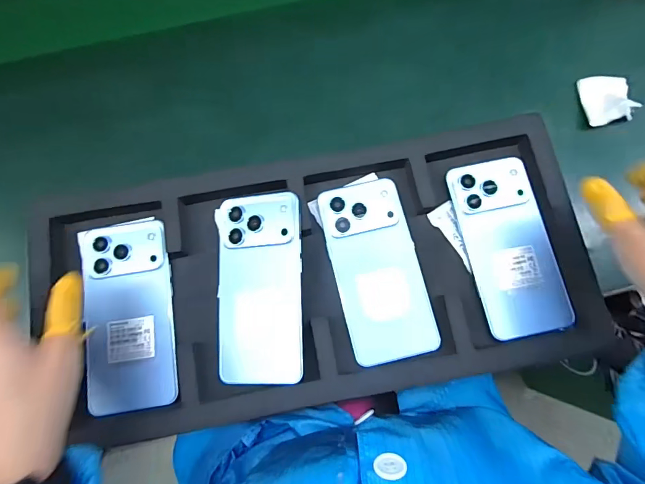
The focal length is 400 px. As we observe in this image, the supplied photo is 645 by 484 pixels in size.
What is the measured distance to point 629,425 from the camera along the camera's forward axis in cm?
28.7

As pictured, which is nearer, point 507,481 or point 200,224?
point 507,481

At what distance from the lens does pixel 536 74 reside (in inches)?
16.91

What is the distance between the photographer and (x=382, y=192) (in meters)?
0.378

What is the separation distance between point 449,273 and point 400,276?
0.144ft

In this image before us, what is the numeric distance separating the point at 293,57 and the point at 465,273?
0.970ft

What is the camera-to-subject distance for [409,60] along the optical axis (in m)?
0.421

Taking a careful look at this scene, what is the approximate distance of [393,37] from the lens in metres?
0.432

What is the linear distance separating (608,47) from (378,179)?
0.299m

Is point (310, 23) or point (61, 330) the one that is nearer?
point (61, 330)

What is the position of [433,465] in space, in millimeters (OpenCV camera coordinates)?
(70, 141, 253)

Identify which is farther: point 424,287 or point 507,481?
point 424,287

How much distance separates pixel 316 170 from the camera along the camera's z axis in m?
0.380

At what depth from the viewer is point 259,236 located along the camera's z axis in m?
0.357

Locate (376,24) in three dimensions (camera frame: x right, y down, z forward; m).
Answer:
(0.059, -0.240, 0.441)

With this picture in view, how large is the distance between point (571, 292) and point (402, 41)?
30.3 cm

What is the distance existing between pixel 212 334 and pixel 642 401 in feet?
1.088

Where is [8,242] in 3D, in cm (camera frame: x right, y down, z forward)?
(-31.9, 0.1, 40.8)

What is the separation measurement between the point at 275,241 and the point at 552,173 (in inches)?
10.33

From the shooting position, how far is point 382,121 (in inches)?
15.79

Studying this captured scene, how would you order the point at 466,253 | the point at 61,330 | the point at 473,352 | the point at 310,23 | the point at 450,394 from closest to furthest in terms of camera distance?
the point at 61,330 < the point at 473,352 < the point at 466,253 < the point at 310,23 < the point at 450,394

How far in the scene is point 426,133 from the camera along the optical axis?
38.9cm

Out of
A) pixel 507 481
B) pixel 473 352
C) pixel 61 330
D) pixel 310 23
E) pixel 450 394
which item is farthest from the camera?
pixel 450 394
